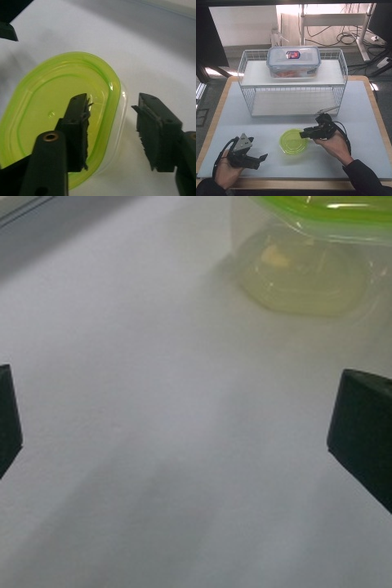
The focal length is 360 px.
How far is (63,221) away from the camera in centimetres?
20.9

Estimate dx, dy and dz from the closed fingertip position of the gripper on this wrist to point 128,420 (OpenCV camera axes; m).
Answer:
(-0.024, 0.010, 0.033)

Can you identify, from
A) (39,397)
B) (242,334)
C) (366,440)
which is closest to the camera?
(366,440)

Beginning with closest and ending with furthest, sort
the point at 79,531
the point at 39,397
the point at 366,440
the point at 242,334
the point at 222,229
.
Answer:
the point at 366,440 → the point at 79,531 → the point at 39,397 → the point at 242,334 → the point at 222,229

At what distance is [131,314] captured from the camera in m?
0.175

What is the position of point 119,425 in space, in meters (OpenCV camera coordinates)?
(-0.031, 0.014, 0.143)

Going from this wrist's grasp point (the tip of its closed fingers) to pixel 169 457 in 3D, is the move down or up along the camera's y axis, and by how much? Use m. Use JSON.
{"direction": "down", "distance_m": 0.024}

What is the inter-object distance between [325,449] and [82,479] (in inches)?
3.77

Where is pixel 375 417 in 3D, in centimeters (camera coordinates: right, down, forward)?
(3.9, 0.6, 8.4)

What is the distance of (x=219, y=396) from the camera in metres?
0.155

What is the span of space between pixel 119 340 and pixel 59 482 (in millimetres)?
71

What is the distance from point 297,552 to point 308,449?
0.039m

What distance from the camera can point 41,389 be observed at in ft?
0.486

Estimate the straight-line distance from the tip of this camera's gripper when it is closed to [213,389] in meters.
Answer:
0.046

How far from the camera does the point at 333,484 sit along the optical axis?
0.459 feet

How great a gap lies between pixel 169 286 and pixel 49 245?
0.252ft

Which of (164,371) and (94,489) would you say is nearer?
(94,489)

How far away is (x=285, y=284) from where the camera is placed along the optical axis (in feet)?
0.638

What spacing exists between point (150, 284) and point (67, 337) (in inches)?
2.10

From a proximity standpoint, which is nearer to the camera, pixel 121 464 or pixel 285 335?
pixel 121 464

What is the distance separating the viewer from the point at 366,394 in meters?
0.085

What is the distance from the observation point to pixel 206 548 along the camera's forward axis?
0.123 metres

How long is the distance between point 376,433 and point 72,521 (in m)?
0.099

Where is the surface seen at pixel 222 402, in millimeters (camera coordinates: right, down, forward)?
(11, 5, 153)

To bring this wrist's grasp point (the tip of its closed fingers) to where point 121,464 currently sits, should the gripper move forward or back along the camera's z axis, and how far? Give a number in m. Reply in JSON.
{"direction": "forward", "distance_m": 0.023}

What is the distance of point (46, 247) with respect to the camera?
0.642 ft

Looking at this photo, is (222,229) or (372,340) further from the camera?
(222,229)
